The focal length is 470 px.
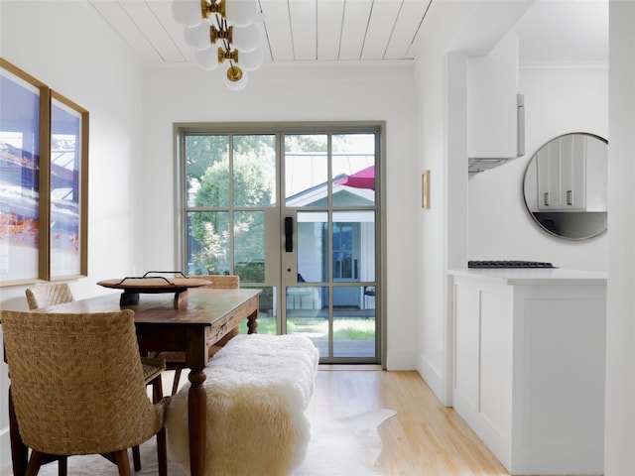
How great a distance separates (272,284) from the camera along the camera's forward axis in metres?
4.24

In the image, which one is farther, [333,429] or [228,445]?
[333,429]

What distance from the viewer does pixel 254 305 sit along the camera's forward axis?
2795mm

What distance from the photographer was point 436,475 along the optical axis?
7.00 ft

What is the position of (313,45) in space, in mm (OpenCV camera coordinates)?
(-36, -1548, 3762)

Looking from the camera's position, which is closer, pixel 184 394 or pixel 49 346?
pixel 49 346

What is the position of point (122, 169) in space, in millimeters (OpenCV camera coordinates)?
(-1534, -542, 3689)

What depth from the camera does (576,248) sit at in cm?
385

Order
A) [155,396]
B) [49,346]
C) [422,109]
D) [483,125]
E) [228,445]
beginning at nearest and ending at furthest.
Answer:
[49,346] → [228,445] → [155,396] → [483,125] → [422,109]

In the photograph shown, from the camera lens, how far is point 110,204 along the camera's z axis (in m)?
3.48

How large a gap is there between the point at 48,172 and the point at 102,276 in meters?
1.00

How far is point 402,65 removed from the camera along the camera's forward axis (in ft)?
13.5

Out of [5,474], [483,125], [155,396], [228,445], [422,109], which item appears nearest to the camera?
[228,445]

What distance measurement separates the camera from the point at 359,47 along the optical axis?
3801 millimetres

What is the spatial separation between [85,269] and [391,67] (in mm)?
2951

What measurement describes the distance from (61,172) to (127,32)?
136 cm

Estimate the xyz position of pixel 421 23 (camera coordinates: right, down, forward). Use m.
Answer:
(0.75, -1.56, 3.40)

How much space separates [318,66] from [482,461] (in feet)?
10.8

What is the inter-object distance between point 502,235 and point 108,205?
308 centimetres

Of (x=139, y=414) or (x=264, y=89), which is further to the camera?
(x=264, y=89)

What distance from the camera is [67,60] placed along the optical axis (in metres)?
2.86

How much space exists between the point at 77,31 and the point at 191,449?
2673mm

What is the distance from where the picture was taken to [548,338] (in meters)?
2.13
